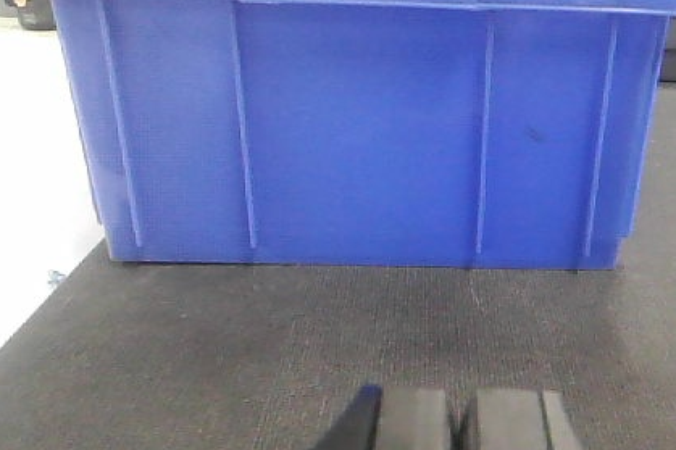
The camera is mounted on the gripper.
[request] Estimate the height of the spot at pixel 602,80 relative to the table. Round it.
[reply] 12 cm.
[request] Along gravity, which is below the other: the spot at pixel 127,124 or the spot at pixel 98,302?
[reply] The spot at pixel 98,302.
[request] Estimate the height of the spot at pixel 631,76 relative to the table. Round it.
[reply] 12 cm.
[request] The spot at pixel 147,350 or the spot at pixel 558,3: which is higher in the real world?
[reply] The spot at pixel 558,3.
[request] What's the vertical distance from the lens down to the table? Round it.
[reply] 21 cm.
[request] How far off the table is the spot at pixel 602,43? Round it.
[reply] 14 cm.
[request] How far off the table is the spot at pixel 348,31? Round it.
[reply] 14 cm.
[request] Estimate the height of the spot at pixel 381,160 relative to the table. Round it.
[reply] 7 cm.
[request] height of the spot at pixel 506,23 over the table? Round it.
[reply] 15 cm.
